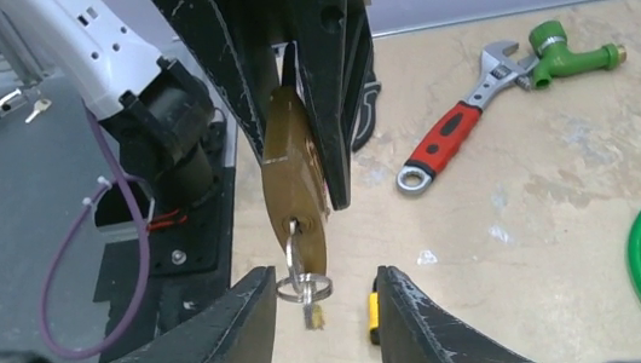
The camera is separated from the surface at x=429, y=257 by 46.5 centimetres.
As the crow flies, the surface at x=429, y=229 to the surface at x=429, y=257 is 3.0 centimetres.
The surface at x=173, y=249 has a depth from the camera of 50.5 centimetres.
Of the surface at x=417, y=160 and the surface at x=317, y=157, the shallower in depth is the surface at x=317, y=157.
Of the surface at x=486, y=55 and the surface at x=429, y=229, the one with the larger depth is the surface at x=486, y=55.
